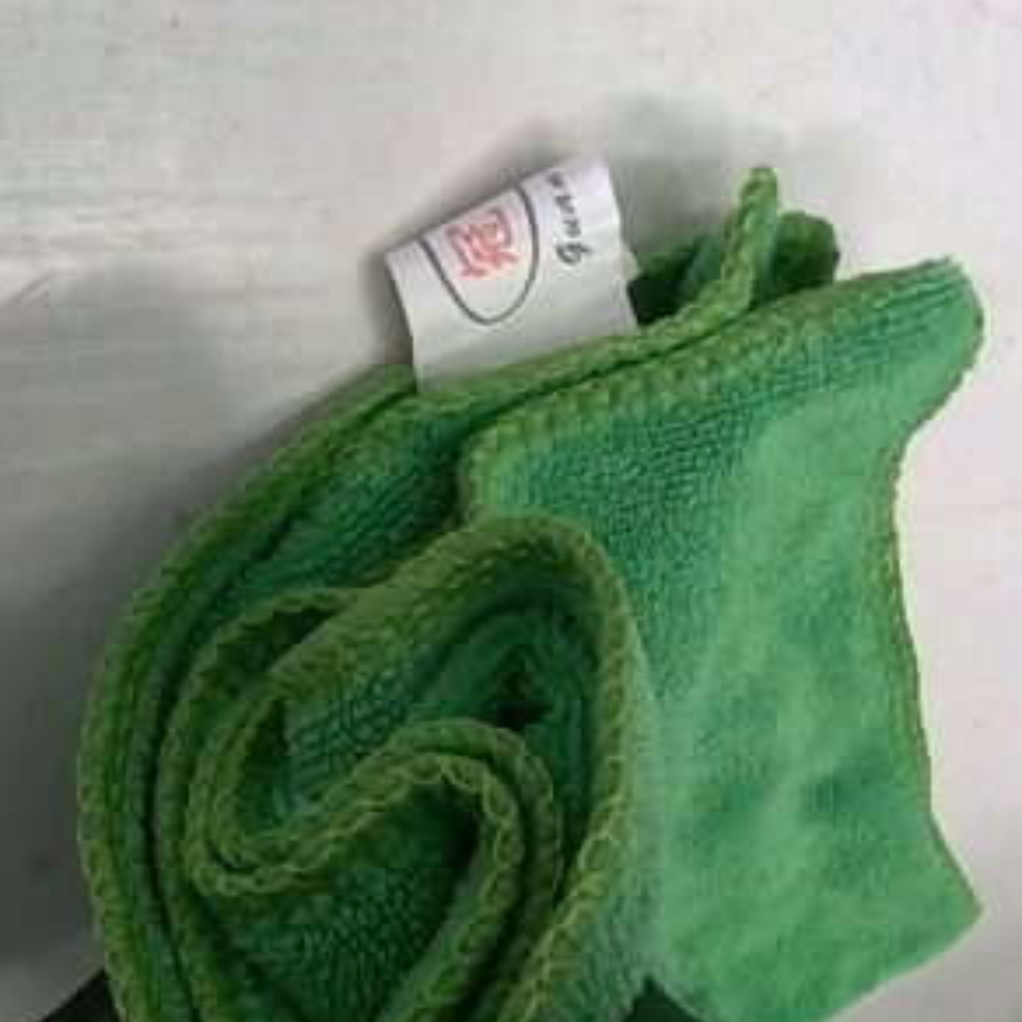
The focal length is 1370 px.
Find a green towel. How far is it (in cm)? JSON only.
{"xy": [505, 722], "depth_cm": 12.4}
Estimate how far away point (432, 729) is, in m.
0.113
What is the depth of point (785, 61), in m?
0.154
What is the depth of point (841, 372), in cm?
15.3
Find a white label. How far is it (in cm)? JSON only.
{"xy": [523, 278], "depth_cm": 13.9}
